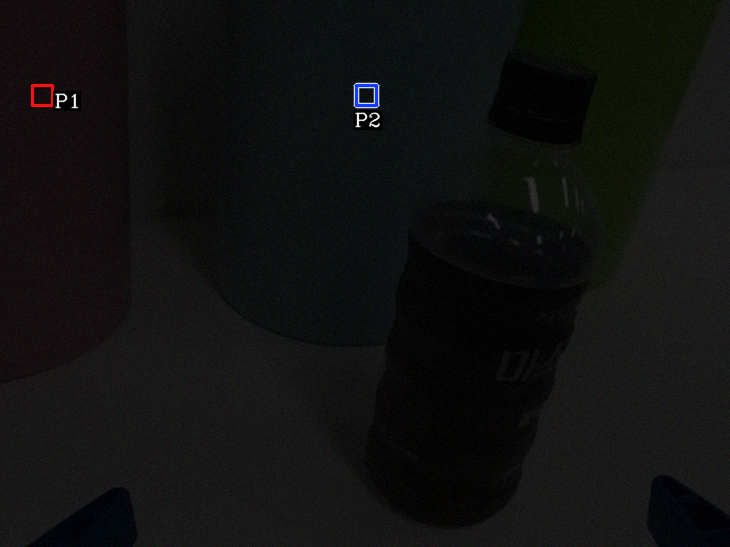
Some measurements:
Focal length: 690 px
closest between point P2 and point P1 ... point P1
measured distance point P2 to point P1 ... 13.3 cm
